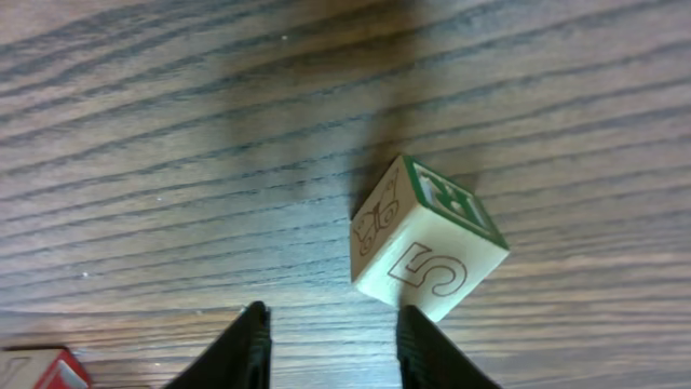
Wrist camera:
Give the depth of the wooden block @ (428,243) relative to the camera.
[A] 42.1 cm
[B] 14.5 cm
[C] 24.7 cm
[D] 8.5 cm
[D]
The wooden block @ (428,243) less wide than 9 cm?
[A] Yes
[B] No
[A]
